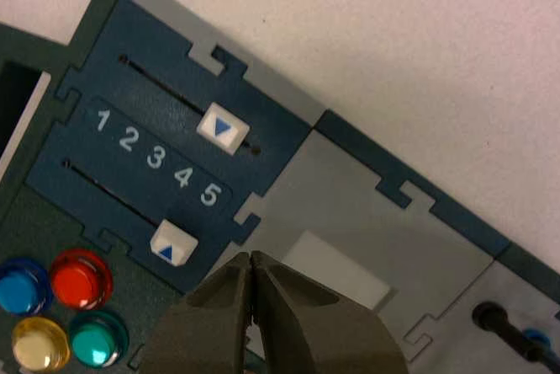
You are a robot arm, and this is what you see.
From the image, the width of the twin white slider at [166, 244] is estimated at 0.7 in.
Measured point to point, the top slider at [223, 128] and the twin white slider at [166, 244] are 2.1 in apart.
